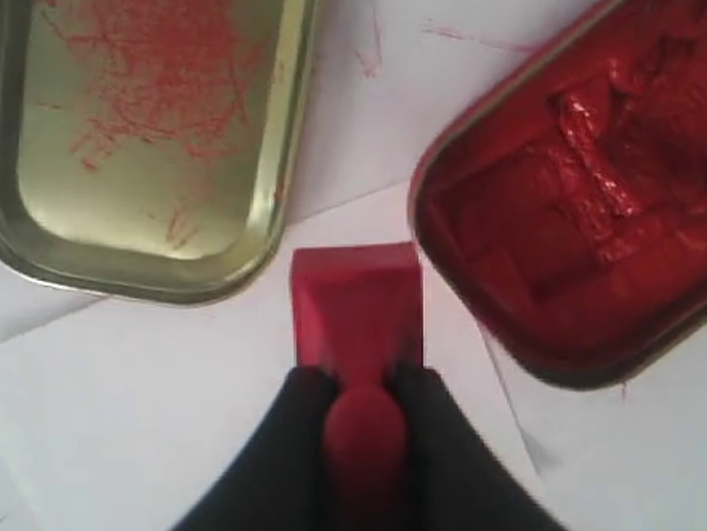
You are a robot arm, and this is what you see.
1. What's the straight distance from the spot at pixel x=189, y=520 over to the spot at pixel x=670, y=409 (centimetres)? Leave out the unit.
19.7
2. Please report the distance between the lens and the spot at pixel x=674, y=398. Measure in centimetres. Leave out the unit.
24.0
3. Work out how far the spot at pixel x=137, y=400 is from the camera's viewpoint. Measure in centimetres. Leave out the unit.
23.8
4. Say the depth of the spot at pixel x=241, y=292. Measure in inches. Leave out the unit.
9.0
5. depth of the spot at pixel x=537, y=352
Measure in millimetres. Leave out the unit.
212
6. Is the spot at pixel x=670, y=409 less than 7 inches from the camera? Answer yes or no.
No
